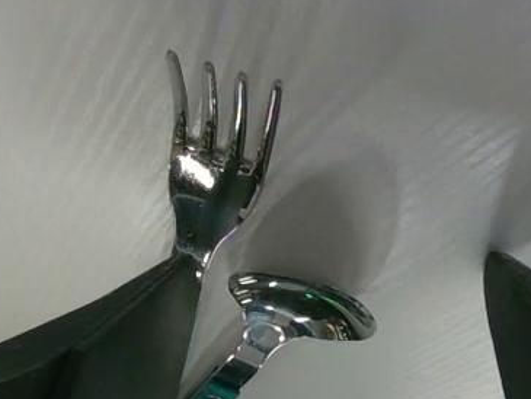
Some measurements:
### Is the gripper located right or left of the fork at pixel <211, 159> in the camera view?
right

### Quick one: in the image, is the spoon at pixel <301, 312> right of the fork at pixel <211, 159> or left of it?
right

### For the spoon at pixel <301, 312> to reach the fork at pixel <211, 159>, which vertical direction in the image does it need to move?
up

